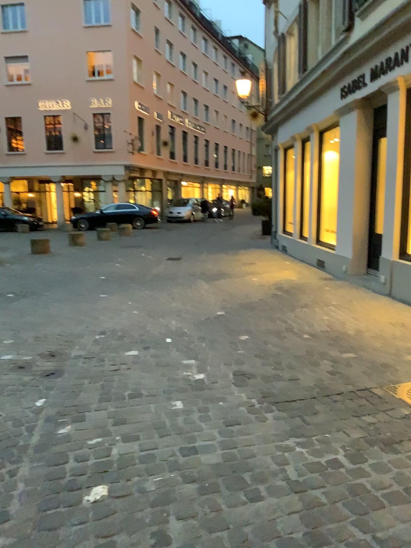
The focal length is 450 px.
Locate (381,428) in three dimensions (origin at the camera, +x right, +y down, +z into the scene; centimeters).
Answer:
(98, 89, 252)

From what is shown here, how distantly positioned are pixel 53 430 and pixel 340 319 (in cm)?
315

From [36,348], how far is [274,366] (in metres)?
2.14

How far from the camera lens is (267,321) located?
4.81 metres

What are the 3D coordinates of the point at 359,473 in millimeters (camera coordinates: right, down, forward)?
(725, 960, 2119)

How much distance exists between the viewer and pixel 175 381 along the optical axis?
3326 mm

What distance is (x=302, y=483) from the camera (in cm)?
206

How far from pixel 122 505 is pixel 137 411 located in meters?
0.89

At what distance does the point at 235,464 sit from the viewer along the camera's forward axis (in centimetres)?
223

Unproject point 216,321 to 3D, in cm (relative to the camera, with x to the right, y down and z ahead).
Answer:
(13, 58, 493)

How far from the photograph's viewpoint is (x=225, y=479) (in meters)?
2.12

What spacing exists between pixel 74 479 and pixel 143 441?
434 millimetres

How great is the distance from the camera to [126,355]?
12.8 feet

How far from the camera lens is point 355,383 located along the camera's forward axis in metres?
3.14

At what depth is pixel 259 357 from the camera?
376 centimetres

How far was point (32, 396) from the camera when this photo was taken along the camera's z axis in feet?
10.2

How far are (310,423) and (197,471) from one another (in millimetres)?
773
